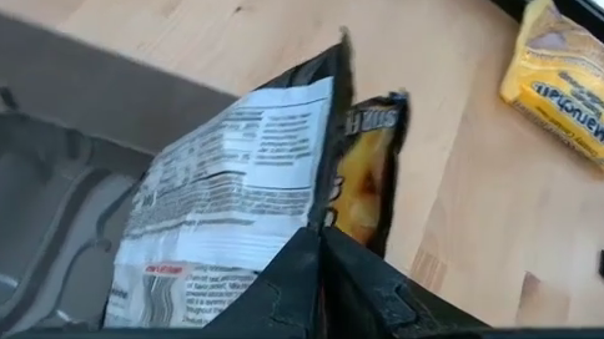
Okay, pixel (x=588, y=92) versus pixel (x=393, y=145): which one's closer to the camera?
pixel (x=393, y=145)
Is pixel (x=386, y=183) or pixel (x=487, y=82) the nearer one?
pixel (x=386, y=183)
Pixel (x=553, y=38): less than 30 in from camera?
yes
Can you tell me which is farther away, pixel (x=0, y=227) or pixel (x=446, y=50)?
pixel (x=446, y=50)
